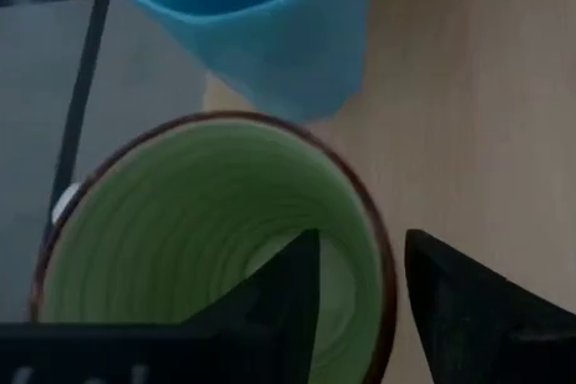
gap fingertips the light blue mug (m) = 0.079
